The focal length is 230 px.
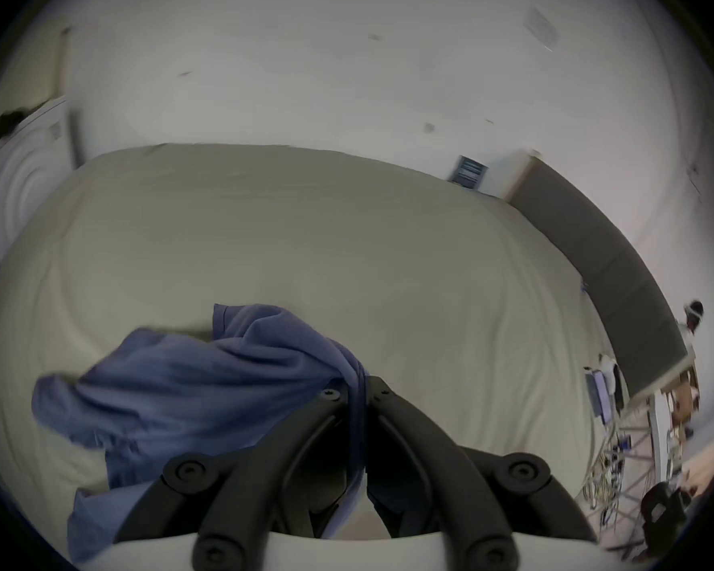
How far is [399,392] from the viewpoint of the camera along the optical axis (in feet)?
0.833

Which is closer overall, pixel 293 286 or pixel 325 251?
pixel 293 286

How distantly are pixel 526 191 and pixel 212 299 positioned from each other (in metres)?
1.218

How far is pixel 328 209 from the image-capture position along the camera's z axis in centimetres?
45.9

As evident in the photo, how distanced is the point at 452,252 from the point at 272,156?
1.926 feet

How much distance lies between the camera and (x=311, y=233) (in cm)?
39.3

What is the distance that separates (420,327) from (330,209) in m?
0.299

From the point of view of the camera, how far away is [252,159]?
0.555m

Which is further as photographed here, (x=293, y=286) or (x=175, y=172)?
(x=175, y=172)

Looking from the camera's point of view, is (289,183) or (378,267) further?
(289,183)

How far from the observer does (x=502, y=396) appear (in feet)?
0.924

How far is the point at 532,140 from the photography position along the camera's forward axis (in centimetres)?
83.2

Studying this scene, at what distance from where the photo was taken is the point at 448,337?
32.8 centimetres

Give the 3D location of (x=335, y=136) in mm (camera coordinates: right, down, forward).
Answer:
(-83, -574, 756)

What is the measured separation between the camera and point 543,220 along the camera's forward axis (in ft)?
2.458

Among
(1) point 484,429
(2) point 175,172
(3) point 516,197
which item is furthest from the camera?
(3) point 516,197

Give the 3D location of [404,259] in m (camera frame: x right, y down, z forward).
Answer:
(0.089, -0.049, 0.417)

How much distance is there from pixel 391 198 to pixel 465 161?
67.3cm

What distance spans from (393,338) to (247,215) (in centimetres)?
33.3

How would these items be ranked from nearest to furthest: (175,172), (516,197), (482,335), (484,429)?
(484,429) < (482,335) < (175,172) < (516,197)

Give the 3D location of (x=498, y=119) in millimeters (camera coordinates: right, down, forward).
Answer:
(680, -790, 757)

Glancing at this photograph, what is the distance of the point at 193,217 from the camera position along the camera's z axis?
1.120ft

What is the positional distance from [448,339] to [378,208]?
342 mm
